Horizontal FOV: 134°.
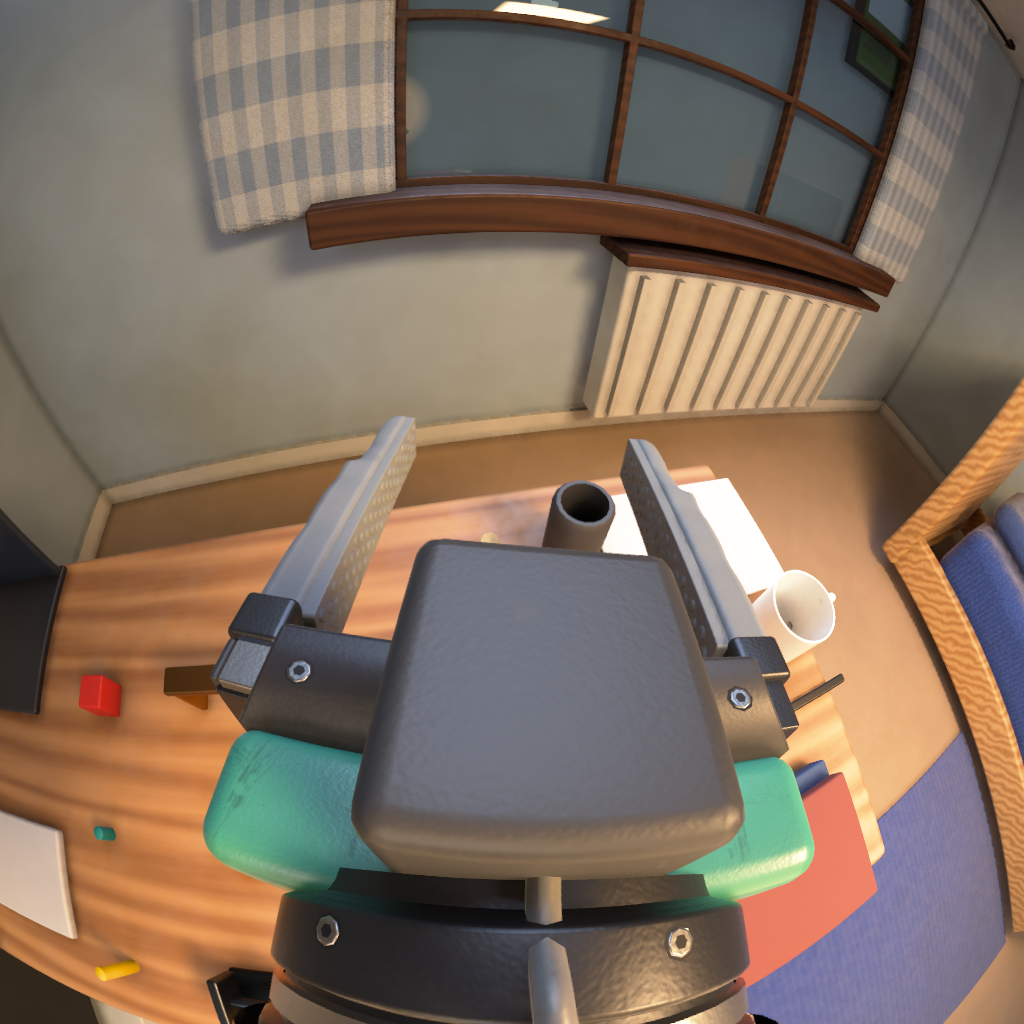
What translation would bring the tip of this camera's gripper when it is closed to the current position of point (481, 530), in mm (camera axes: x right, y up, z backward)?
(-39, -47, -349)

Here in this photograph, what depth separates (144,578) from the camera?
0.428 m

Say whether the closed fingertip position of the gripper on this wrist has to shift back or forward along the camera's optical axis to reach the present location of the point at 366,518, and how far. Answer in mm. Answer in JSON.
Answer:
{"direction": "back", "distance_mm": 58}

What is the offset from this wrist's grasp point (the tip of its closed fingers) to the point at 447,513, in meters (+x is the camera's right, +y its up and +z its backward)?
(-0.081, -0.027, -0.361)

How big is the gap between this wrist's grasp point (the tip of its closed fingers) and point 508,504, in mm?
376

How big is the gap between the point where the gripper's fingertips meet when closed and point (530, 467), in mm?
1442

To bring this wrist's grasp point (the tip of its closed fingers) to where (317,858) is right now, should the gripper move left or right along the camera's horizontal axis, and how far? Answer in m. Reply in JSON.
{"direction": "left", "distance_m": 0.025}

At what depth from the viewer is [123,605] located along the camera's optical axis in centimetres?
40.0

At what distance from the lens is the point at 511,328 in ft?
4.395

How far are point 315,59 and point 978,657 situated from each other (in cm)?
262.0

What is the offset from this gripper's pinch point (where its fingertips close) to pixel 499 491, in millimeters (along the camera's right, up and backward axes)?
(-47, 46, -1354)

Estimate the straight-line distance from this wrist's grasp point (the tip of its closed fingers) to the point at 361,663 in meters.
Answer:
0.120

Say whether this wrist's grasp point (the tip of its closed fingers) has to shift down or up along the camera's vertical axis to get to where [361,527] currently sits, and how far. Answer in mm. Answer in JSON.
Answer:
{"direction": "down", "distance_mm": 29}

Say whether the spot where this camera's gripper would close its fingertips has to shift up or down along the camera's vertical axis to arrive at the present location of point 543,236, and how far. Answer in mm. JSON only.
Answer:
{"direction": "up", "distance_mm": 775}

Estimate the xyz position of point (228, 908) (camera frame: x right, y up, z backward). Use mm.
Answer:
(-266, -373, -227)

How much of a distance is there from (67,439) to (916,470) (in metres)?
4.285

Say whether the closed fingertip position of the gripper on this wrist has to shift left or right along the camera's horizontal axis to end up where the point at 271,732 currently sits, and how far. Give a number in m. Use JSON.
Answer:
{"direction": "left", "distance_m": 0.036}

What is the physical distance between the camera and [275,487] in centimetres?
146.3

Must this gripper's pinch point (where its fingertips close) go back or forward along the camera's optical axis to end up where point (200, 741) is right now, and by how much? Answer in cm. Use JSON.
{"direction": "forward", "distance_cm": 16.1}

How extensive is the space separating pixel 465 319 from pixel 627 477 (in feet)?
4.180
